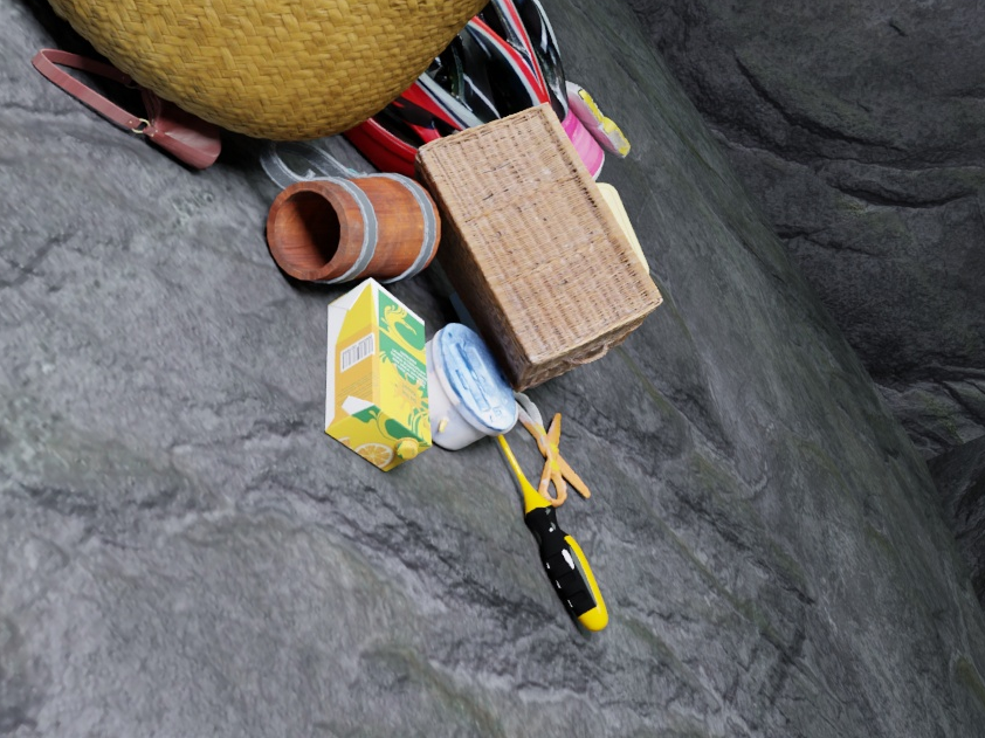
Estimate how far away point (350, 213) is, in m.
0.72
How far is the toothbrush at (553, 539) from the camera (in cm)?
84.5
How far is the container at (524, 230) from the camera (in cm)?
83.8
